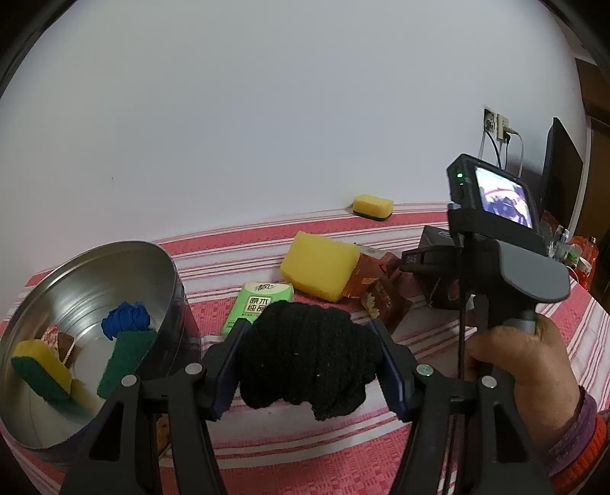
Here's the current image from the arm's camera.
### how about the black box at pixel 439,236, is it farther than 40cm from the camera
No

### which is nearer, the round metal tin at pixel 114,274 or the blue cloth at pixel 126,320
The blue cloth

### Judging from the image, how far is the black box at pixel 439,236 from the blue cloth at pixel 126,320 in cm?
32.2cm

